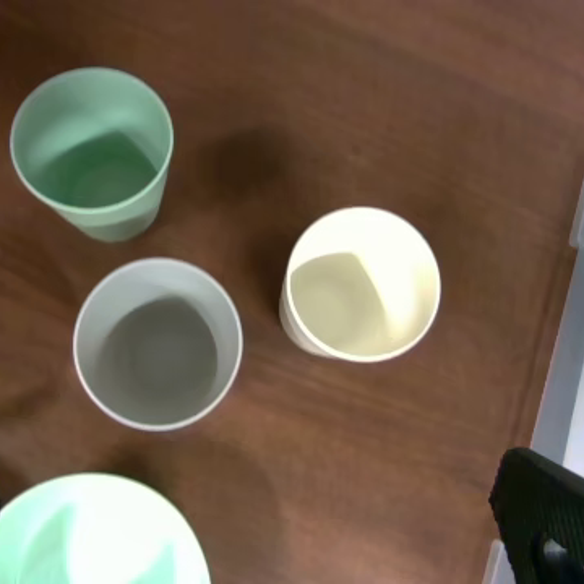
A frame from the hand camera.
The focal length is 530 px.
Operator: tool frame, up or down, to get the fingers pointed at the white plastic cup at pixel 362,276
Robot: Down.
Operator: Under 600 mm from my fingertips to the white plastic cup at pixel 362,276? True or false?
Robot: True.
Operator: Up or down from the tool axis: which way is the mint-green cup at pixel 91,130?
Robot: Up.
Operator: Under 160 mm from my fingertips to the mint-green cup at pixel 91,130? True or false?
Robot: False.
